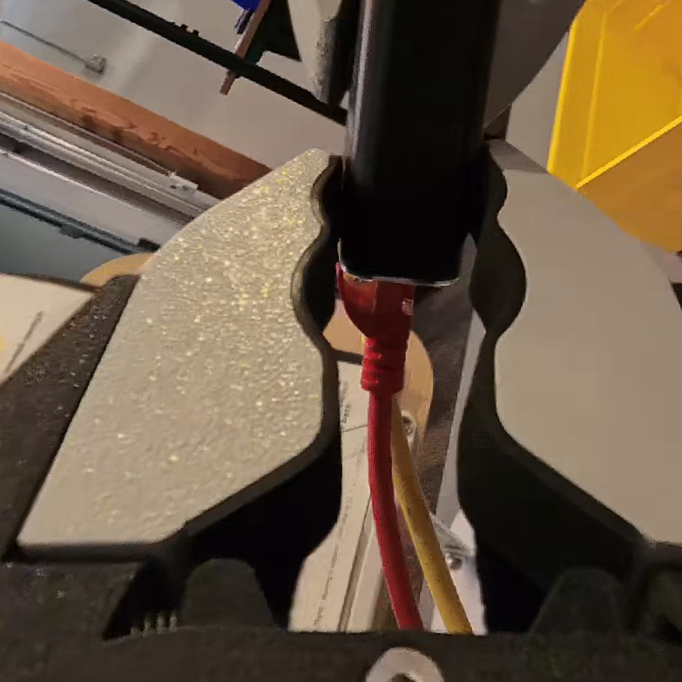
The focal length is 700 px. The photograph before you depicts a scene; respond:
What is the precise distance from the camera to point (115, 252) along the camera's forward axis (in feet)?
14.256

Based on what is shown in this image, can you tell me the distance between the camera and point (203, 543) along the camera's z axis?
0.070 metres

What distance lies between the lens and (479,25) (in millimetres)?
102

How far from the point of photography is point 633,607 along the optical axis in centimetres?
6.8

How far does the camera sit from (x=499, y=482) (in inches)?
2.89

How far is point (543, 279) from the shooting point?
0.092 m
